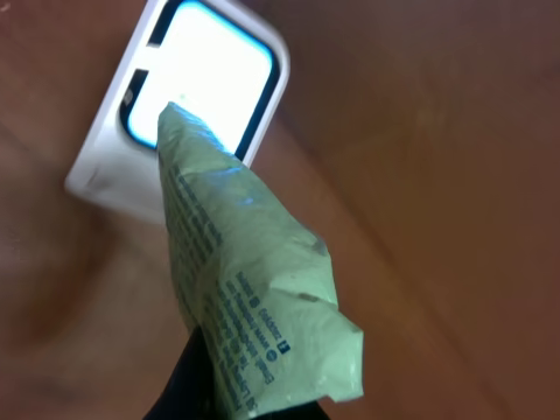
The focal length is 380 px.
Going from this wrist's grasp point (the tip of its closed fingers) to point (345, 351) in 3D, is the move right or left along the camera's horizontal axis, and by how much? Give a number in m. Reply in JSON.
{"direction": "right", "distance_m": 0.020}

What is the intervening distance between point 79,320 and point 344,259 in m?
0.225

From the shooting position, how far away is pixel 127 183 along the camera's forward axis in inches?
7.76

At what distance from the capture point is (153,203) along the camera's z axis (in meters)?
0.218

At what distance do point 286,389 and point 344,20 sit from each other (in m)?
0.232

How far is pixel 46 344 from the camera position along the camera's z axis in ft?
0.680

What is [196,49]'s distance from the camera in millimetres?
191

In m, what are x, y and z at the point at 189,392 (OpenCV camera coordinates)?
(-0.015, 0.031, 0.062)

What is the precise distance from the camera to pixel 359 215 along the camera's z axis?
0.365m

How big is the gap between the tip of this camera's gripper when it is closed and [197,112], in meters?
0.140

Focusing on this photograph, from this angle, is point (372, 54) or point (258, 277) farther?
point (372, 54)

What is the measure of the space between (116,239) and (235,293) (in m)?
0.187

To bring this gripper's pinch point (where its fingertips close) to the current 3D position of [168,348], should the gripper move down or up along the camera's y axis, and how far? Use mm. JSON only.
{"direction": "down", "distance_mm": 59}

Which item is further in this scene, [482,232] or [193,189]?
[482,232]

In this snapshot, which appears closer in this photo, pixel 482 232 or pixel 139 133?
pixel 139 133

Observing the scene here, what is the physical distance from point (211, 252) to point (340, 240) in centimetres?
27.6

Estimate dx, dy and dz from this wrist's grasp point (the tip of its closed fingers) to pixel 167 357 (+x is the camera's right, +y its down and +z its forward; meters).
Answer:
(-0.068, 0.065, 0.154)

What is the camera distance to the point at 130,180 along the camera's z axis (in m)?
0.194

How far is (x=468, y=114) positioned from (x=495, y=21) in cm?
5.7

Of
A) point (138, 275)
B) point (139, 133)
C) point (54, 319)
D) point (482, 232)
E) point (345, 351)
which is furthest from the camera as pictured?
point (482, 232)

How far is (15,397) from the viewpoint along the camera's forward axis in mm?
196

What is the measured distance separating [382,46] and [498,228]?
15.8cm

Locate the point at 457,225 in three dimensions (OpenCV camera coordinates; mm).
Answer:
(139, 12, 309)

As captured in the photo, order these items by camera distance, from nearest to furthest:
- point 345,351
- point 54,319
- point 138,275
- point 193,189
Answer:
point 345,351, point 193,189, point 54,319, point 138,275

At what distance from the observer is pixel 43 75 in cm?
22.0

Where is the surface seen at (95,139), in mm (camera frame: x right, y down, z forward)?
(-91, -35, 178)

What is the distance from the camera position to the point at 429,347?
411 mm
